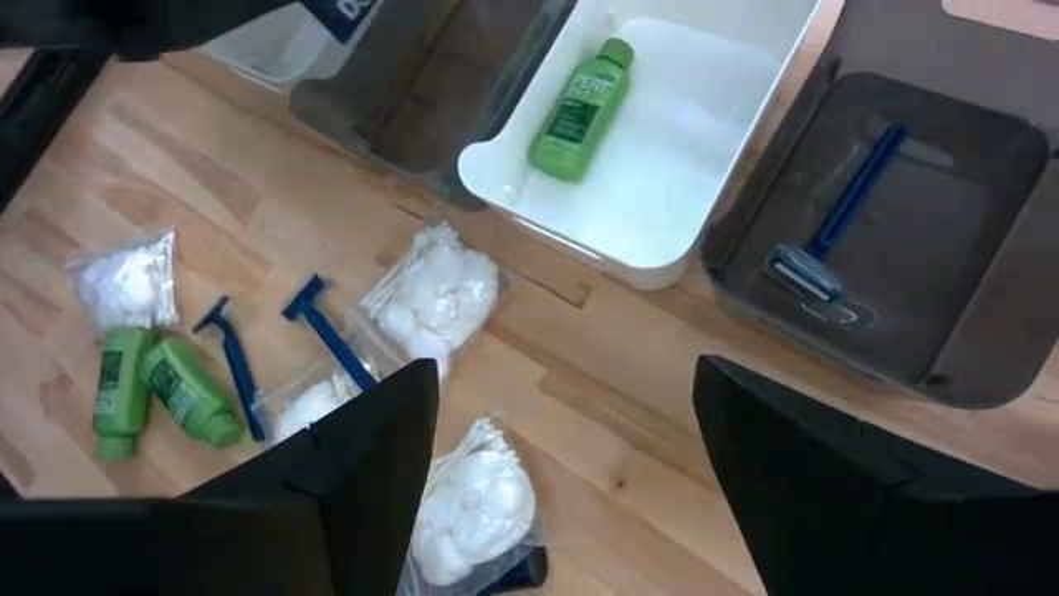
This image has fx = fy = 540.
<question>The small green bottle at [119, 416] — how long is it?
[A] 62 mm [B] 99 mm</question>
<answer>B</answer>
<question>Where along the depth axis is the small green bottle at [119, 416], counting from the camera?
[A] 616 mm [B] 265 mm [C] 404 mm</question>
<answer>C</answer>
